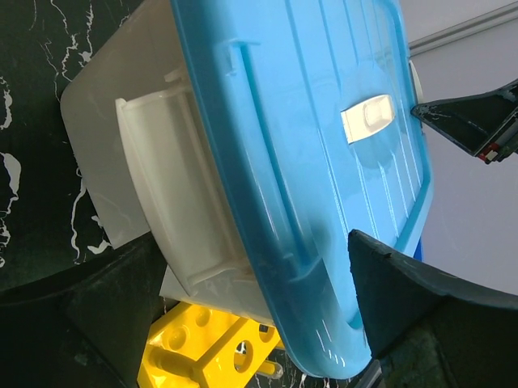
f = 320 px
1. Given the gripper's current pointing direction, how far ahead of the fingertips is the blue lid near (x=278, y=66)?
50 millimetres
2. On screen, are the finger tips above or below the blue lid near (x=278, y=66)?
below
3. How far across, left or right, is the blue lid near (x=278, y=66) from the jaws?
9 millimetres to the right
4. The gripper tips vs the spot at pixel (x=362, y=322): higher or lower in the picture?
higher
